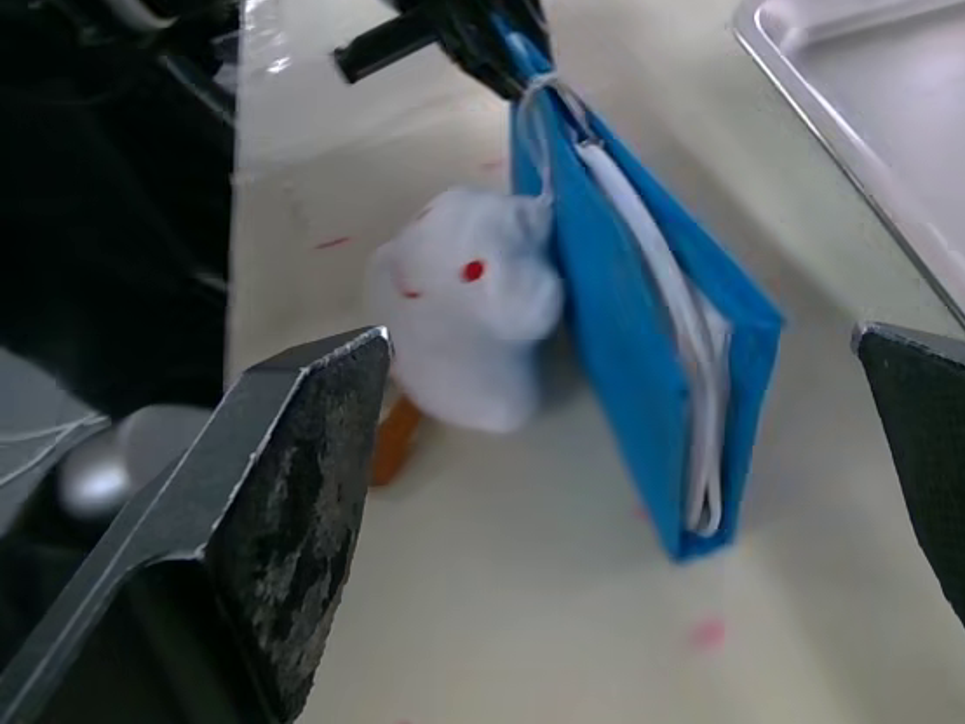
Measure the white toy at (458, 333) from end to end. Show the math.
Actual span ≈ 7.1 cm
Edge pixels: (445, 421), (481, 190)
Span in the image = sqrt((481 - 445)^2 + (421 - 190)^2) = 234 px
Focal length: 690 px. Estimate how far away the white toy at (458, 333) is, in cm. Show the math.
Depth = focal length * actual span / span in the image = 690 * 7.1 / 234 = 20.9 cm
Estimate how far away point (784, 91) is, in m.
0.284
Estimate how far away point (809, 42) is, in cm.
32.8
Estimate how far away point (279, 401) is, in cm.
6.8
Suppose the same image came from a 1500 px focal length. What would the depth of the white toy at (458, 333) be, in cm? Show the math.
Depth = focal length * actual span / span in the image = 1500 * 7.1 / 234 = 45.5 cm
